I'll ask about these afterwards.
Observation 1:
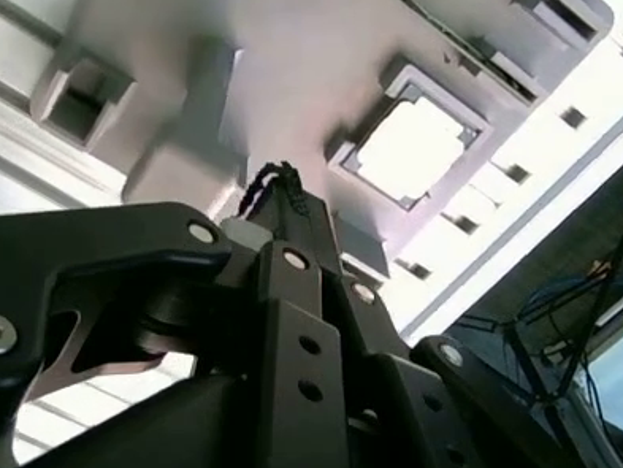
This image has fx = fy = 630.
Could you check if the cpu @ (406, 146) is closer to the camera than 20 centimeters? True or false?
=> false
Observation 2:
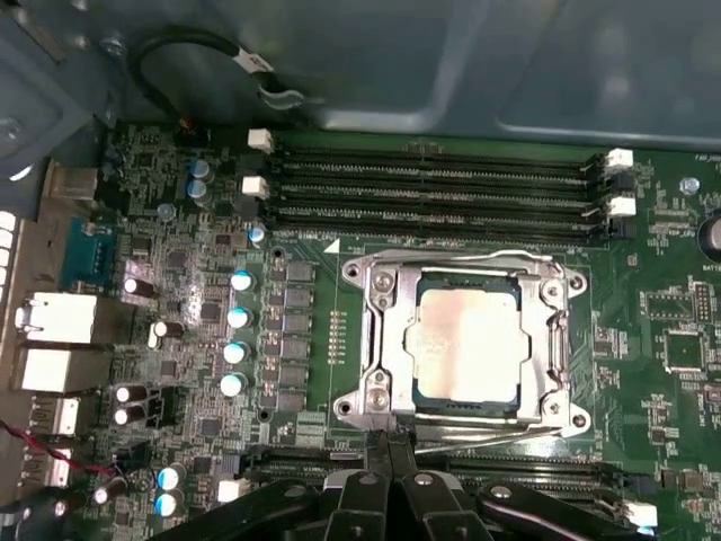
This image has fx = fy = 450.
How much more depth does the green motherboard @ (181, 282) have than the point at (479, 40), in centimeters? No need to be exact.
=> 5 centimeters
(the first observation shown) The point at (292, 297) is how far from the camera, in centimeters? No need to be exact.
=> 11 centimeters
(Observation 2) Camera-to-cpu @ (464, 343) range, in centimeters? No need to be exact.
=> 18 centimeters
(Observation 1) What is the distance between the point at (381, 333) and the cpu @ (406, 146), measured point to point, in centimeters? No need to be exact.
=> 21 centimeters
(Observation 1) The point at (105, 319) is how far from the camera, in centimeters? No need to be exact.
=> 10 centimeters
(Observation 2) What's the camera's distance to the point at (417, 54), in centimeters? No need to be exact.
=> 15 centimeters
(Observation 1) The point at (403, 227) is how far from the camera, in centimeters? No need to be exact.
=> 36 centimeters
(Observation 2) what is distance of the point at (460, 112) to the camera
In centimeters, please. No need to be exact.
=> 18 centimeters
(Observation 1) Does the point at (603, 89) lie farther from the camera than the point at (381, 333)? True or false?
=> true
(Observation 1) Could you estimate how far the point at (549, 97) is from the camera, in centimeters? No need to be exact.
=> 34 centimeters
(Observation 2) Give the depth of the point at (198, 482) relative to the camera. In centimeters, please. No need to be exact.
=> 17 centimeters
